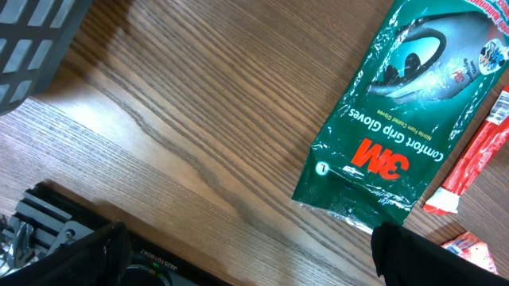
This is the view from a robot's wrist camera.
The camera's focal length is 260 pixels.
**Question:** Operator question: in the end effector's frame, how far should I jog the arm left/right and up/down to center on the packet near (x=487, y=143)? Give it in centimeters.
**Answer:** 24.7 right and 4.6 down

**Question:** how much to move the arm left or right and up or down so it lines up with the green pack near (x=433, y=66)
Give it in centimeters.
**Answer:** 16.6 right and 3.3 up

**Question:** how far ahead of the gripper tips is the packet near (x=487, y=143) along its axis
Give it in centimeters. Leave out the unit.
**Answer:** 17.4

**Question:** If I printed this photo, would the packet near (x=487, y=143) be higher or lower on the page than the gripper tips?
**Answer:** higher

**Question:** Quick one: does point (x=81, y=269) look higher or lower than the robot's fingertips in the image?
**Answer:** lower

